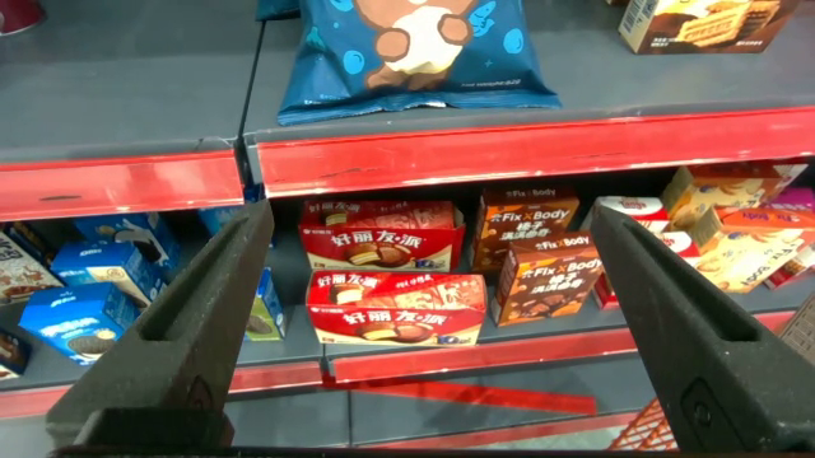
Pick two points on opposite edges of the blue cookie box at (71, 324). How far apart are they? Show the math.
Physical size ≈ 10.7 cm
Opposite edges: (56, 349), (98, 284)
Size in the image = √((98 − 56)² + (349 − 284)²) = 77 px
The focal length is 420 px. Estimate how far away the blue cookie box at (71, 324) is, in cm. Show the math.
Distance from the camera = focal length × physical size ÷ size in the image = 420 × 10.7 ÷ 77 = 58.4 cm
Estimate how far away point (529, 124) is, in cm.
33.3
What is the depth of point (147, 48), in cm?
38.2
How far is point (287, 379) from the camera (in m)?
0.717
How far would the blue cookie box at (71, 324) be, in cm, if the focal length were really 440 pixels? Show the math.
Distance from the camera = focal length × physical size ÷ size in the image = 440 × 10.7 ÷ 77 = 61.1 cm
